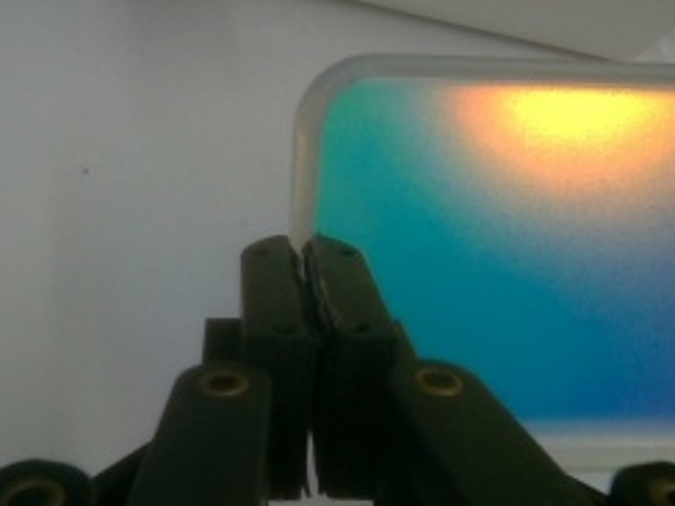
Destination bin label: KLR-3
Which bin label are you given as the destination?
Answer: Bin KLR-3
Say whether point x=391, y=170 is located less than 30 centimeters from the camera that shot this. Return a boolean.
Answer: True
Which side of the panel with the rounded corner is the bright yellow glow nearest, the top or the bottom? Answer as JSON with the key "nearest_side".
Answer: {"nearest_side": "top"}
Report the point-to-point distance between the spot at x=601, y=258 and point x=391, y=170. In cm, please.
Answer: 4.9 centimeters.
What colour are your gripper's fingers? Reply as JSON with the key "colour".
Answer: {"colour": "black"}
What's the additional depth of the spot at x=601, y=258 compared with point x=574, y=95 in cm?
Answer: 2.3 centimeters.
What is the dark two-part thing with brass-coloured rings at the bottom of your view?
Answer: It is my own gripper, with its two fingers close together.
